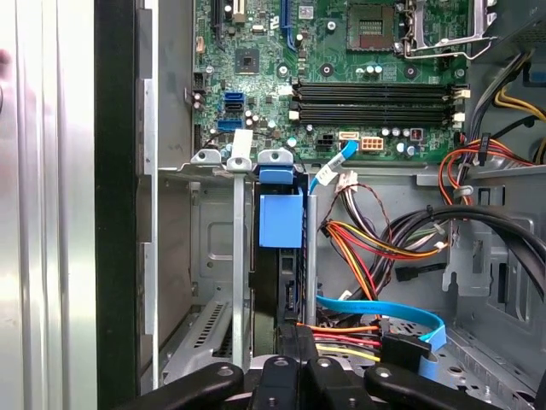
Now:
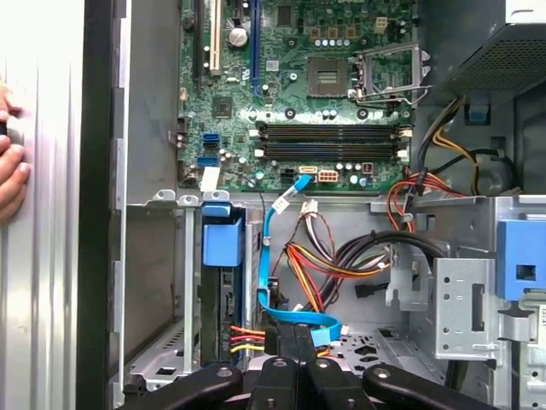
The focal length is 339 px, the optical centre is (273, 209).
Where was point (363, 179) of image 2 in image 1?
[410, 147]
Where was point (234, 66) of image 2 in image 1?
[260, 11]
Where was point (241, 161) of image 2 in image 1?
[270, 125]
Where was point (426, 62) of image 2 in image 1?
[492, 8]
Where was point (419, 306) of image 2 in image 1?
[479, 290]
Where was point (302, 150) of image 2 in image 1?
[342, 113]
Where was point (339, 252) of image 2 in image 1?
[389, 230]
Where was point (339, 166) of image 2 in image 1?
[384, 131]
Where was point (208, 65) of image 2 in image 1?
[231, 9]
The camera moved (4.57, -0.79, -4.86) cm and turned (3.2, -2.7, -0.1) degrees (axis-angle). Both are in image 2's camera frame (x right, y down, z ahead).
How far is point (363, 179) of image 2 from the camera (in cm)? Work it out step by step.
In image 1: (410, 147)
Lens distortion: small
Corrected for the turn = (410, 147) rotated by (-3.2, 2.7, 0.1) degrees = (428, 166)
Disparity in x = 428 - 363 = 65 px
Pixels from centre = 428 - 273 = 155 px
Depth = (focal length * move right - pixels from centre * move ahead) / disparity = (339 * 4.57 - 155 * (-4.86)) / 65 = (1549.23 - (-753.3)) / 65 = 2302.53 / 65 = 35.4 cm
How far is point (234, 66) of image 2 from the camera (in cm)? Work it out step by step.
In image 1: (260, 11)
Lens distortion: small
Corrected for the turn = (260, 11) rotated by (-3.2, 2.7, 0.1) degrees = (276, 36)
Disparity in x = 276 - 234 = 42 px
Pixels from centre = 276 - 273 = 3 px
Depth = (focal length * move right - pixels from centre * move ahead) / disparity = (339 * 4.57 - 3 * (-4.86)) / 42 = (1549.23 - (-14.58)) / 42 = 1563.81 / 42 = 37.2 cm
